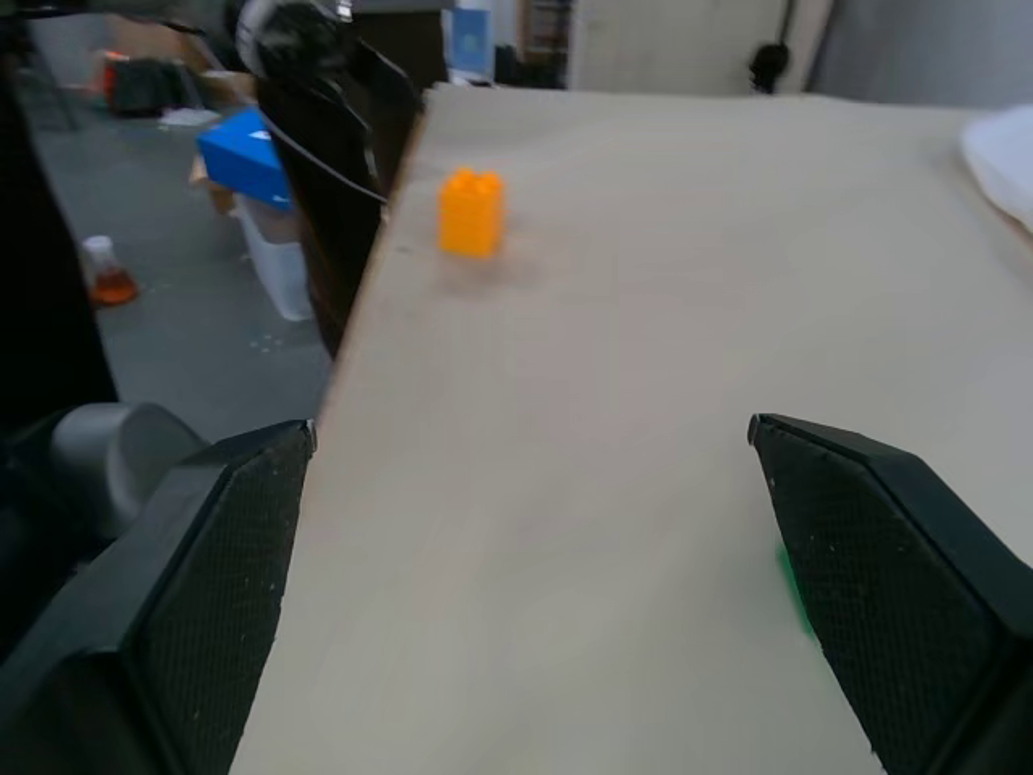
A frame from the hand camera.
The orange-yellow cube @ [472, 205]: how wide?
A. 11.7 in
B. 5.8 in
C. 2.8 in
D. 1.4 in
D
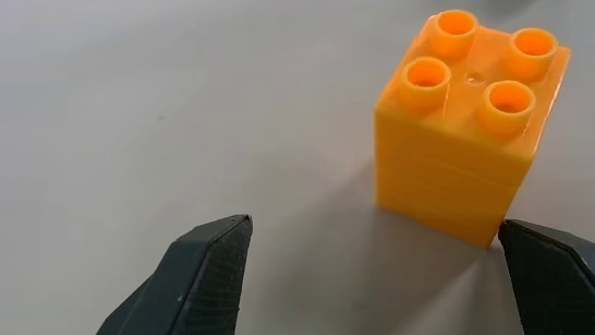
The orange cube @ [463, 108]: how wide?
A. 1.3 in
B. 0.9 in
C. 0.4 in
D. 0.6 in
A
